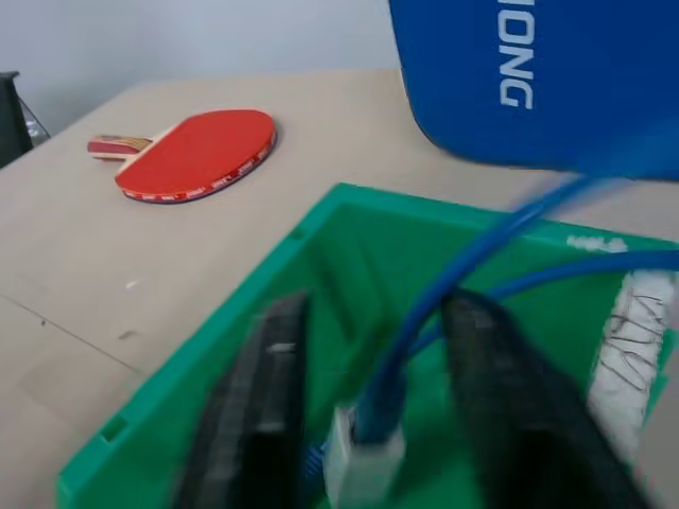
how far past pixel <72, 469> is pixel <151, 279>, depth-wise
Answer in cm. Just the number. 18.8
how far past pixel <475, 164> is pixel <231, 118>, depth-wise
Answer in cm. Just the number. 17.3
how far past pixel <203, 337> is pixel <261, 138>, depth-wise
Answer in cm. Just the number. 25.6
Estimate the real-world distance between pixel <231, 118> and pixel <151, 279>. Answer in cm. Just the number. 22.4
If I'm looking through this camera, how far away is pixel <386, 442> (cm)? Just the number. 10.5
